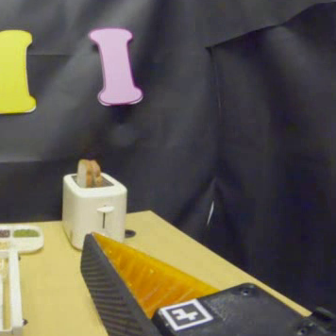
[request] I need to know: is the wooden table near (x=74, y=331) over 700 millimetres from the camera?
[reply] no
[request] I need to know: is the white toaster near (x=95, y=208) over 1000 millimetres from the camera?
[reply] no
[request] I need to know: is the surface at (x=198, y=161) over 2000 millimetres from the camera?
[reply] no
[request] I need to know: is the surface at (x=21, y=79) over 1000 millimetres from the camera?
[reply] no
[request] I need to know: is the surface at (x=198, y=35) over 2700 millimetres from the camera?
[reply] no
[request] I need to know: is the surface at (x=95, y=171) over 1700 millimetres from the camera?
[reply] no
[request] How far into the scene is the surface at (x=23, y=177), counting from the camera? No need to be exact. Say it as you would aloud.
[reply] eight hundred sixty-four millimetres
